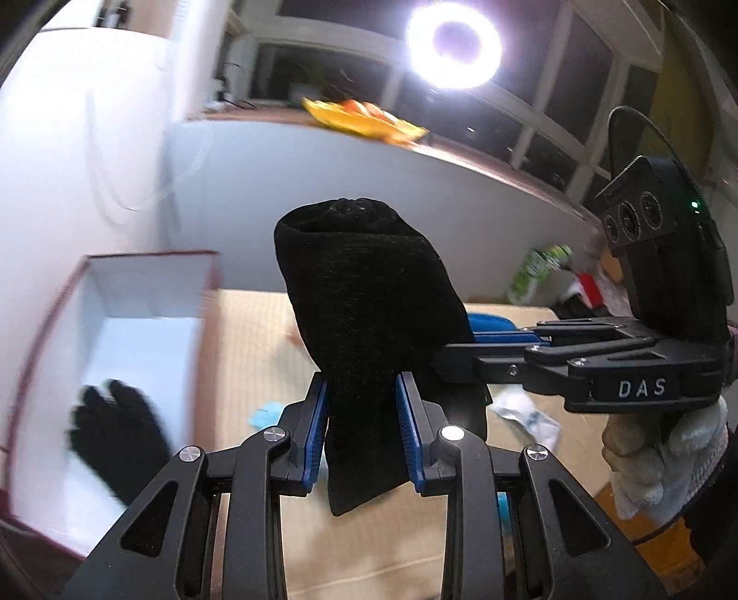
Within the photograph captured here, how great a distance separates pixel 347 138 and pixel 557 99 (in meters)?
1.688

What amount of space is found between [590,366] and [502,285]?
106.5 centimetres

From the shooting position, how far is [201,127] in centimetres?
44.6

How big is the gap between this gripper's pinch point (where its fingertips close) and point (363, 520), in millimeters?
186

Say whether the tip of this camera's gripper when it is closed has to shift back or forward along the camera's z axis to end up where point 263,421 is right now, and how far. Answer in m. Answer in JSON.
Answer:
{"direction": "forward", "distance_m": 0.133}

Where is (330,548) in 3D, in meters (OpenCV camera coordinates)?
(-0.031, 0.217, 0.185)

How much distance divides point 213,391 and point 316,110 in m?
0.596

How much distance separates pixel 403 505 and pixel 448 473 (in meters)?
0.228

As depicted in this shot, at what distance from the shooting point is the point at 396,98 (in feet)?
3.600

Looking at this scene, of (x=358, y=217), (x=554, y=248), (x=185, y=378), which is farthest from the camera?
(x=554, y=248)

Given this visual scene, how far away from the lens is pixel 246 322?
13.96 inches

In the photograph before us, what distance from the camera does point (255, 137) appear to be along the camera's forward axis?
0.503 meters

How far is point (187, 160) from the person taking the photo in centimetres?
48.6

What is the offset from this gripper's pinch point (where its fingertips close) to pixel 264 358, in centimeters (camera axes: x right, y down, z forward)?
(-12.0, 2.7, 19.2)

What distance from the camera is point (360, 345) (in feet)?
0.370

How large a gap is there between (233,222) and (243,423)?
0.534 meters

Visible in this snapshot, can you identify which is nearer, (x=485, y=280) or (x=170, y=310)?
(x=170, y=310)

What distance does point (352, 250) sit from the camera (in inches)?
4.86

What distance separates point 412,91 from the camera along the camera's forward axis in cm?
107.9

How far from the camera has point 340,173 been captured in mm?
611

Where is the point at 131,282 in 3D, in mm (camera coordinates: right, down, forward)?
(-291, -30, 265)

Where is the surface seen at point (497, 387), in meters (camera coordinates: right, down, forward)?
(0.197, 0.120, 0.378)

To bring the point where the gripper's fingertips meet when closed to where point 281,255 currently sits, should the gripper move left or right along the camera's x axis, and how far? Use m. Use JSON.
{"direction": "left", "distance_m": 0.038}

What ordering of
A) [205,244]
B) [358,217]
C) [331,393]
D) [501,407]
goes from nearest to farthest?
[331,393]
[358,217]
[501,407]
[205,244]

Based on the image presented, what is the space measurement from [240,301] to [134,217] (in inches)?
10.86

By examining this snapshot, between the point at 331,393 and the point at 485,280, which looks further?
the point at 485,280

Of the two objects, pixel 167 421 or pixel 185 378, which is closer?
pixel 167 421
